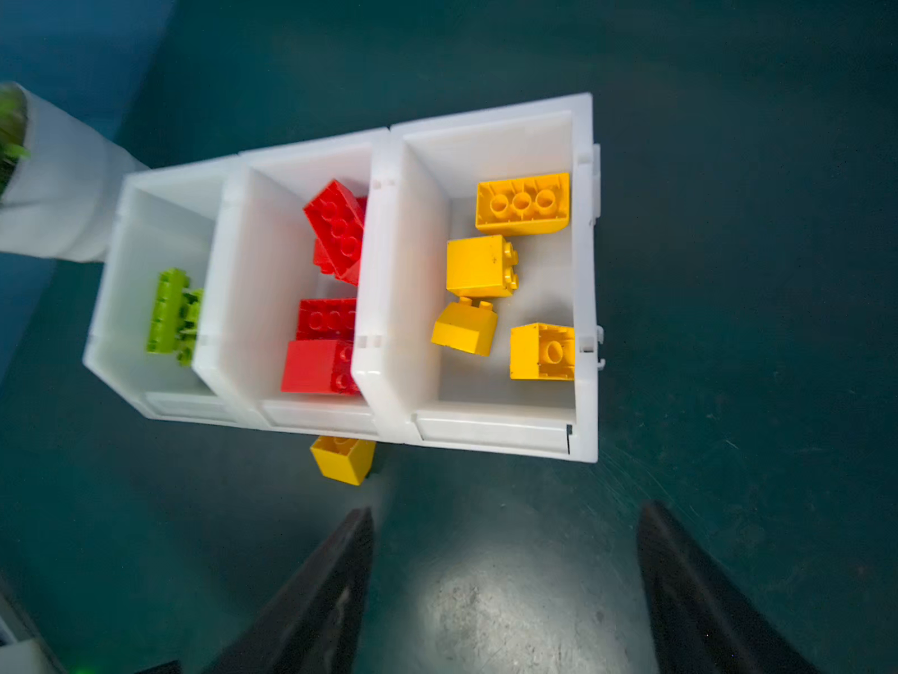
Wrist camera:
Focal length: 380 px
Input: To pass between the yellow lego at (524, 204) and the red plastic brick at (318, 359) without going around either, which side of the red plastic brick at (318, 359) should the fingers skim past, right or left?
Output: Right
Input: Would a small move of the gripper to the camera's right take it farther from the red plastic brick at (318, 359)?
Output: Yes
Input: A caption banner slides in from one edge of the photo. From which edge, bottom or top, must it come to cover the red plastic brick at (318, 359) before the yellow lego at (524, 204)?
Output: Bottom
